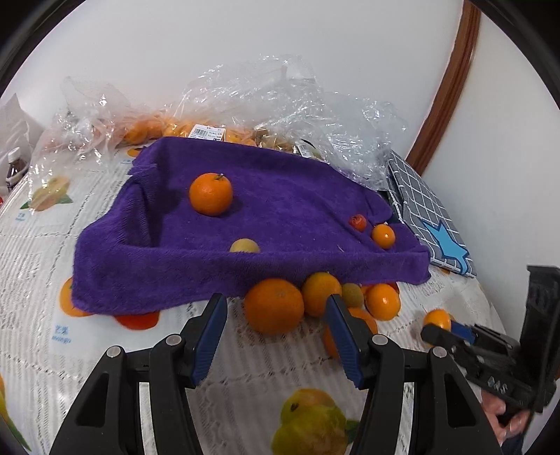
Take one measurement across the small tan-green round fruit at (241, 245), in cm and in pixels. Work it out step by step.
True size ≈ 2.0 cm
Edges: (231, 245), (258, 245)
Size in the image = 258 - 231 = 27 px
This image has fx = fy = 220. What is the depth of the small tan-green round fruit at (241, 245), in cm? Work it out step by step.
Distance = focal length * true size / size in the image = 220 * 2.0 / 27 = 16.3 cm
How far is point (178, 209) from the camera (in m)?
0.19
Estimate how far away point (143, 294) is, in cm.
11.5
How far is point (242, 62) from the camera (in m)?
0.27
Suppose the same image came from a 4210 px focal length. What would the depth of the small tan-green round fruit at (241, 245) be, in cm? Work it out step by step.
Distance = focal length * true size / size in the image = 4210 * 2.0 / 27 = 311.9 cm
